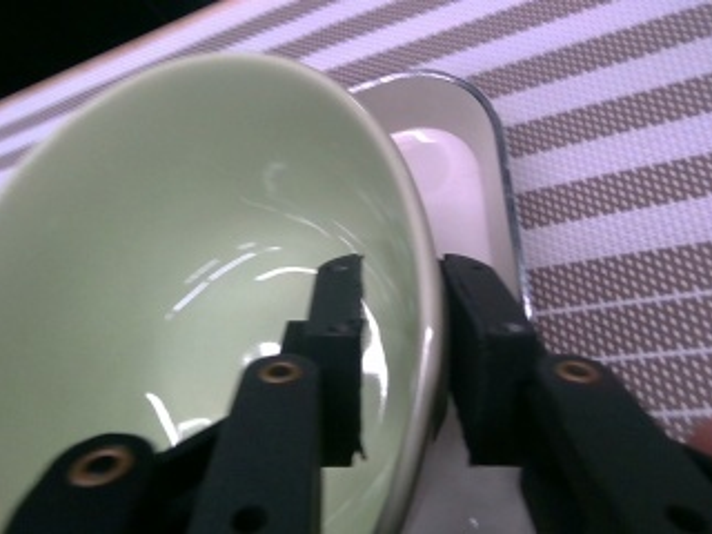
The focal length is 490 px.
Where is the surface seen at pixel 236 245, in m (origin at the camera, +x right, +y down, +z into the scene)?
(-0.034, -0.006, 0.138)

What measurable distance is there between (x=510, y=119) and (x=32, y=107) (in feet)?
0.874

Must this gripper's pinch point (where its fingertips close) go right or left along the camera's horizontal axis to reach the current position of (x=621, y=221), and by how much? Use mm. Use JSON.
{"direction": "right", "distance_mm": 57}

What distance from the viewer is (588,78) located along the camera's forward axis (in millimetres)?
138

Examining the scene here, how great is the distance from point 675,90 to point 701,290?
0.182 feet

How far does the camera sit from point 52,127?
0.838 ft

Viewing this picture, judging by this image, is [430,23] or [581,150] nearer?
[581,150]

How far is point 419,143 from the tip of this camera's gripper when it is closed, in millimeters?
60

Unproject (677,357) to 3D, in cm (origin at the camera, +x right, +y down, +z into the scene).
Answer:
(7.2, 2.0, 10.7)

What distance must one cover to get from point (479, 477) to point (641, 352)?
48 millimetres

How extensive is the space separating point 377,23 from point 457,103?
6.6cm

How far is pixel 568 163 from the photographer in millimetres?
132

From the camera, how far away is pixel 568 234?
126 millimetres

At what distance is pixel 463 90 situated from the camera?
0.132 metres

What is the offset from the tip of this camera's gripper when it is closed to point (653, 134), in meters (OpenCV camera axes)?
(0.068, -0.041, 0.013)

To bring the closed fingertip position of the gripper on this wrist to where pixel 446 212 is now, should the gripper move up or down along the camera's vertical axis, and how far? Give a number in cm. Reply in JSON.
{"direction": "up", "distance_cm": 2.2}

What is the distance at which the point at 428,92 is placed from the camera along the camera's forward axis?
141 millimetres

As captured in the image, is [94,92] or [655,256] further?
[94,92]

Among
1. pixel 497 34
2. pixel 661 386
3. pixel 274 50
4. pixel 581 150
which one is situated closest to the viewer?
pixel 661 386

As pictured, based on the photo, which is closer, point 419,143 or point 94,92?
point 419,143

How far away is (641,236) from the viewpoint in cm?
11.8

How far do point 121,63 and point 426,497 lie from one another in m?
0.247

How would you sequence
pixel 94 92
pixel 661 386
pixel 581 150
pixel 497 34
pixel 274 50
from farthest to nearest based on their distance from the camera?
pixel 94 92 > pixel 274 50 > pixel 497 34 > pixel 581 150 > pixel 661 386

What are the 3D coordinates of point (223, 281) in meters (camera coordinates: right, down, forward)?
(-0.038, 0.004, 0.140)

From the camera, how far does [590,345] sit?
0.115m

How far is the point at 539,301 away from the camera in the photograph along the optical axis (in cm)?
12.3

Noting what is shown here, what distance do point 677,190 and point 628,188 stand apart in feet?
0.035
